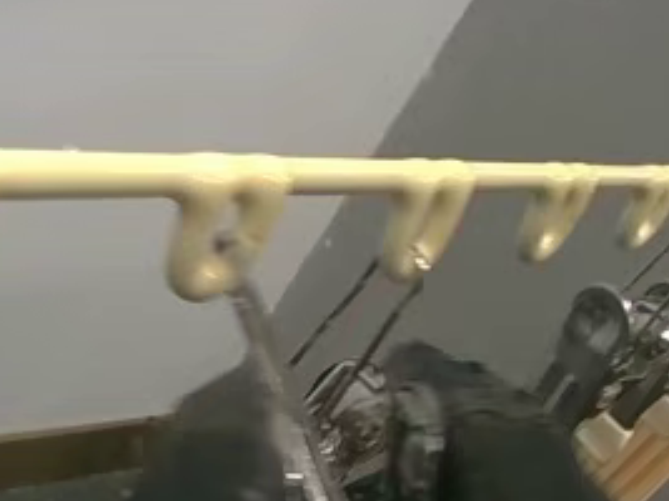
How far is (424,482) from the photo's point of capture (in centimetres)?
8.3

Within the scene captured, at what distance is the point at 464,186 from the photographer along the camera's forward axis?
4.93 inches

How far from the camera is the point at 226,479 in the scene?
7.3 cm

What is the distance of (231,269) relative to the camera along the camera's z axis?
106 millimetres

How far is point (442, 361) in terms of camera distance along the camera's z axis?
0.09 metres

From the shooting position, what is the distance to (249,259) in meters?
0.11

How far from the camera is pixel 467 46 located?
3.590ft
